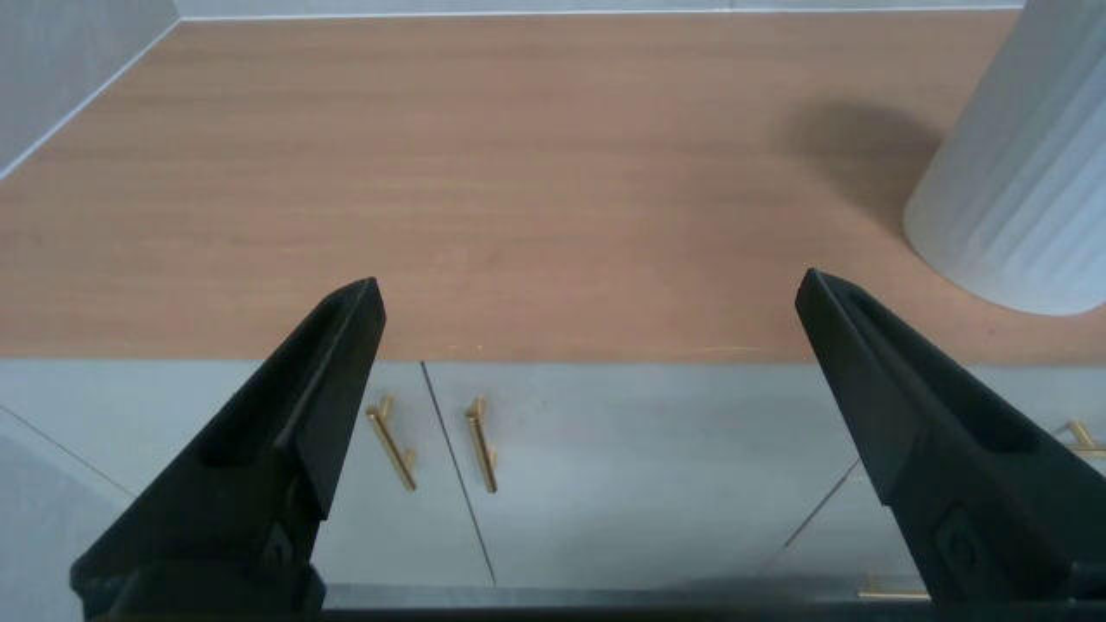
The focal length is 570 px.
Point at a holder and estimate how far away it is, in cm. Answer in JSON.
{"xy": [1020, 190], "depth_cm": 38.2}
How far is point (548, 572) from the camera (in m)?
1.008
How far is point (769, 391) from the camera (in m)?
0.449
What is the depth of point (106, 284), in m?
0.446
